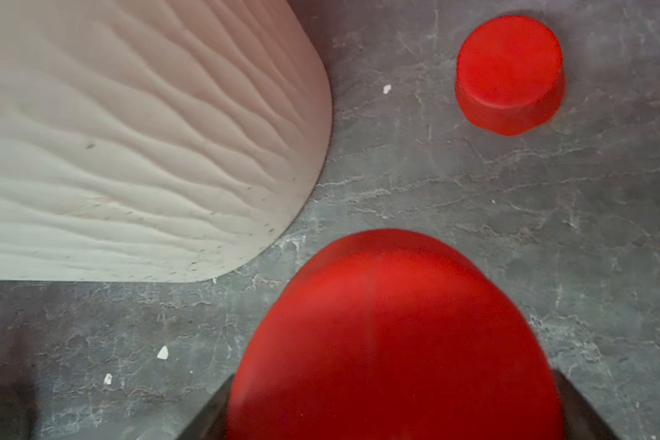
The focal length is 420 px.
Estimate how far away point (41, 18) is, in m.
0.116
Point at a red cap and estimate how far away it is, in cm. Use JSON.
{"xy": [508, 59], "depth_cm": 25.9}
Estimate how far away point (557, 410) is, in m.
0.079
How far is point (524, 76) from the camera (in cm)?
25.3
